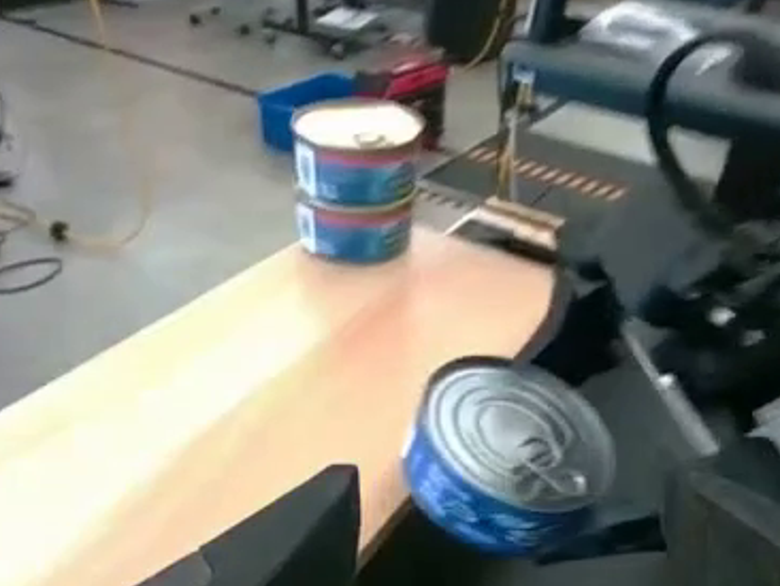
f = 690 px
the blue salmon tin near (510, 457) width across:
0.080 meters
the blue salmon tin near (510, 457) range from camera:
0.275 meters
